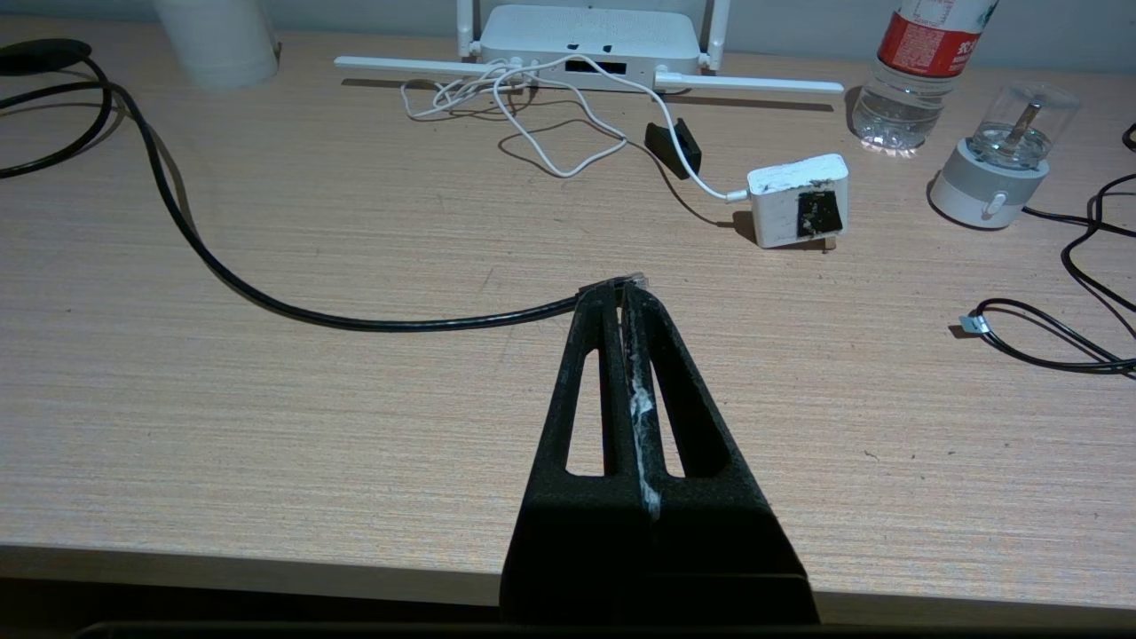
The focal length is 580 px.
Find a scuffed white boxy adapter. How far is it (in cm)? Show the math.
Location: (799, 192)
Opposite edges: (752, 209), (847, 192)
Apparent size = √((847 - 752)² + (209 - 192)²) = 97 px
Actual size ≈ 5.9 cm
Depth = focal length · actual size / apparent size = 580 · 5.9 / 97 = 35.3 cm
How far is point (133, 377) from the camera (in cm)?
30.3
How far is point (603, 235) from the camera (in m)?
0.41
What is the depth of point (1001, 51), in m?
0.63
